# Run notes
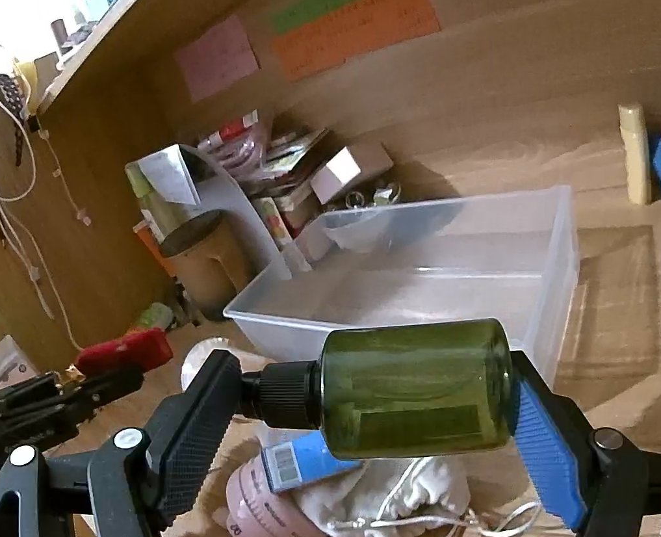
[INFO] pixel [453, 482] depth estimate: 17.5 cm
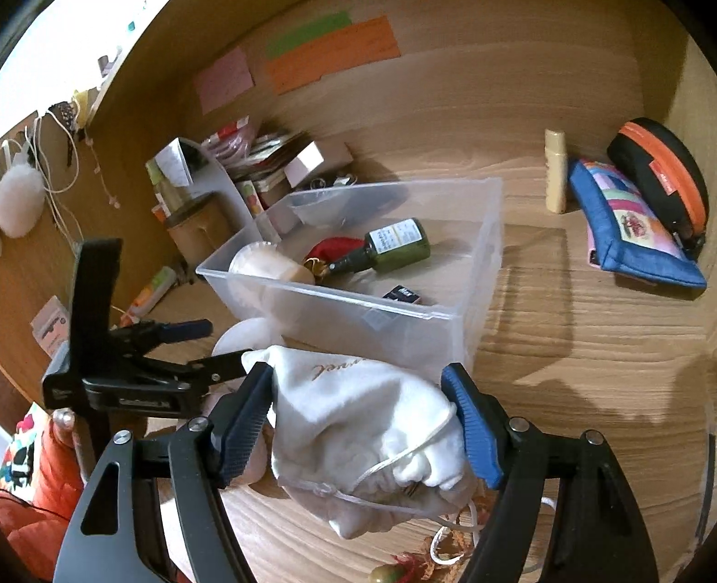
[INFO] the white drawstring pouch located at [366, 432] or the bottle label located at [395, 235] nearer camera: The white drawstring pouch
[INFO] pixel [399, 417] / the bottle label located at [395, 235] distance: 18.2 cm
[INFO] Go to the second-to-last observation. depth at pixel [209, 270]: 44.7 cm
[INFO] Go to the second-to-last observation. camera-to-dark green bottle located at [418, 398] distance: 9.8 cm
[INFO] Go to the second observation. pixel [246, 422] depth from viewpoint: 7.9 cm
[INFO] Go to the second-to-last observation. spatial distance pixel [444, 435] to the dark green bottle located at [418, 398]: 1.3 cm
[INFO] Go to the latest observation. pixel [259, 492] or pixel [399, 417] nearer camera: Pixel [399, 417]
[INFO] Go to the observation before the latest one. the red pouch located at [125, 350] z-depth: 24.3 cm
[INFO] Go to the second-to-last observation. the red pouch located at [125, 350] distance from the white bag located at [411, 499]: 19.9 cm
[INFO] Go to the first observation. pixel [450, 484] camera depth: 17.3 cm
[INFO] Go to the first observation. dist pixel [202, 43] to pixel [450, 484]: 58.3 cm
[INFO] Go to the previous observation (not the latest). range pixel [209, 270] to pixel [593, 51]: 47.2 cm
